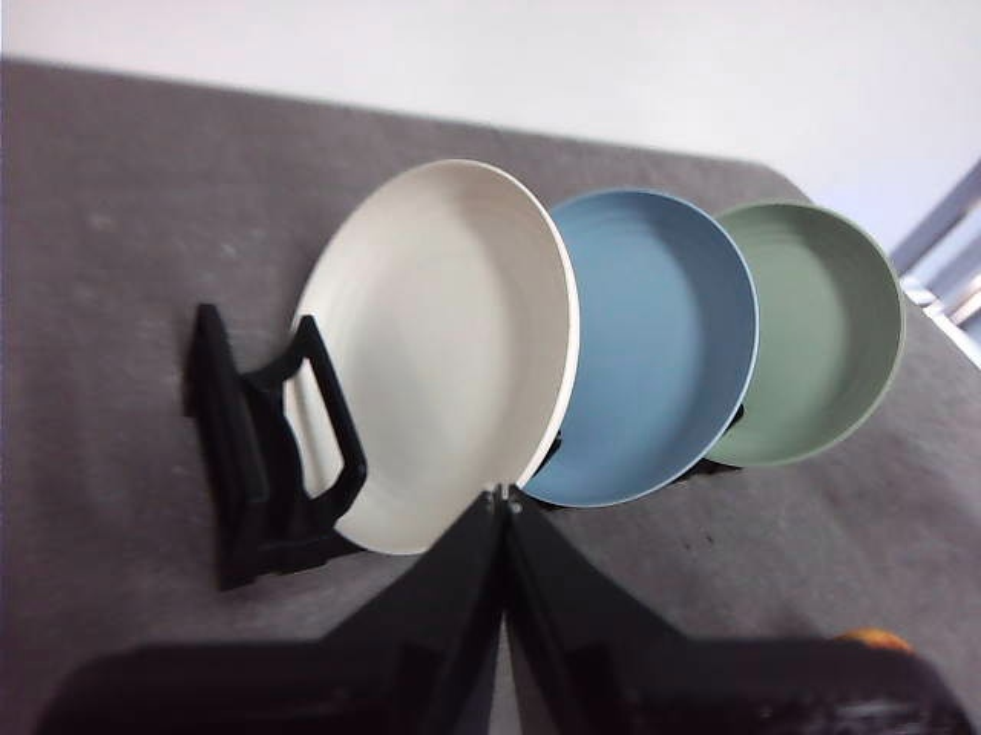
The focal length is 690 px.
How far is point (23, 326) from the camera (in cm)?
39.8
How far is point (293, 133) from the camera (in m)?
0.64
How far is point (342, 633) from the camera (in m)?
0.08
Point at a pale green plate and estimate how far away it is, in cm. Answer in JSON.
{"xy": [830, 294], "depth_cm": 50.7}
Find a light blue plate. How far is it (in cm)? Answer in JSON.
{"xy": [669, 333], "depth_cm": 42.2}
